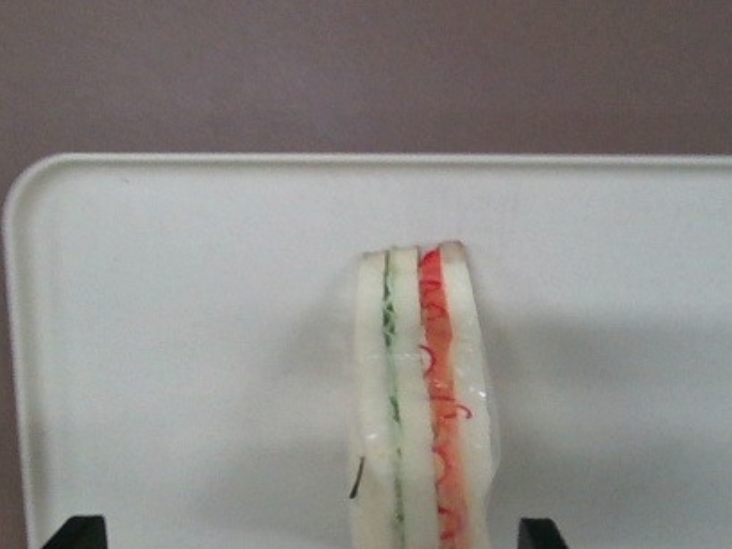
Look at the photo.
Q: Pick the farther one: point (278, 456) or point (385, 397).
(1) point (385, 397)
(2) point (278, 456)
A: (2)
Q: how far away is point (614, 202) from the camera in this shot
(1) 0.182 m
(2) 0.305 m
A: (2)
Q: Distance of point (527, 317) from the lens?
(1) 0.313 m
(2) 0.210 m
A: (1)
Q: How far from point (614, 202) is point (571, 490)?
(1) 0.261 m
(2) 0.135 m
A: (2)
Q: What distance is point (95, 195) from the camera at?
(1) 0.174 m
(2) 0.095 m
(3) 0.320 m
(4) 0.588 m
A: (3)
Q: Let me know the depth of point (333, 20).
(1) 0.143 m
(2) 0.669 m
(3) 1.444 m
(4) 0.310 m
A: (4)
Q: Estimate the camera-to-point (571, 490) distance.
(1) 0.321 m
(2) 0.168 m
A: (1)
